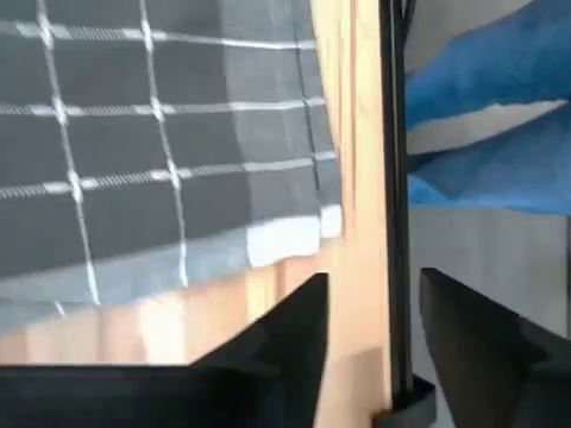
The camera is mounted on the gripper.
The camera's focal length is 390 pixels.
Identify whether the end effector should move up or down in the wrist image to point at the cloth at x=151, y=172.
up
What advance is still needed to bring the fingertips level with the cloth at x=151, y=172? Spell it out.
three inches
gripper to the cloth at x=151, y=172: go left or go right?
left
